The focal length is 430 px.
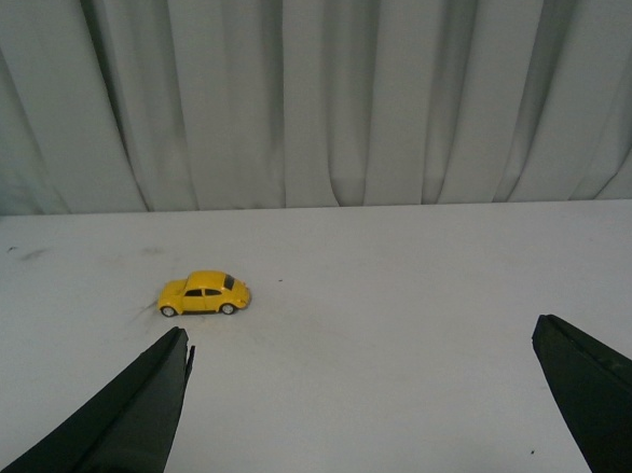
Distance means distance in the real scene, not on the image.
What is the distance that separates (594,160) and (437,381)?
1.611 ft

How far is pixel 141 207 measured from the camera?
0.664 meters

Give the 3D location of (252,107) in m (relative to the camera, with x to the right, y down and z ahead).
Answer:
(-0.087, -0.177, 0.585)

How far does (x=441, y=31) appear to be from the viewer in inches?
21.63

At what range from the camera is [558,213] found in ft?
2.252

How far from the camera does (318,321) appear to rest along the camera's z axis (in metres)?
0.470

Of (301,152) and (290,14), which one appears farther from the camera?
(301,152)

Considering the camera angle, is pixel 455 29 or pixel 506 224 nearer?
pixel 455 29

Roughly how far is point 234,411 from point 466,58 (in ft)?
1.699

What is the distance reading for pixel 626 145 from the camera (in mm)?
659

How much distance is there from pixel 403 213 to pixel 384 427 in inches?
15.00

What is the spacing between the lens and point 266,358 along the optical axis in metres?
0.425

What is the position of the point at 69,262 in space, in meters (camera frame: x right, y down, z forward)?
(-0.335, 0.035, 0.575)

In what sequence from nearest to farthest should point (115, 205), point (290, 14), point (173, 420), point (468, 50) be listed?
point (173, 420), point (290, 14), point (468, 50), point (115, 205)

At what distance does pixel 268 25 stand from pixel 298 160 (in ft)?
0.600

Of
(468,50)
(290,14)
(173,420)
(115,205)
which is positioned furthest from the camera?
(115,205)

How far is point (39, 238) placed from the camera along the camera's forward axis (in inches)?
24.81

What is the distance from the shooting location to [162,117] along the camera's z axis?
1.949 ft

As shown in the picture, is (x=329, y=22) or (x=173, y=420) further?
(x=329, y=22)

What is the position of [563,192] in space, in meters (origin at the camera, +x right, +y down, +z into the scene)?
(0.400, -0.072, 0.695)

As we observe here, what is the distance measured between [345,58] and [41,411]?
1.699 ft

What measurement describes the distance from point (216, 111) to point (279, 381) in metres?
0.370

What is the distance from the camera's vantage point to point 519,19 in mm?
532
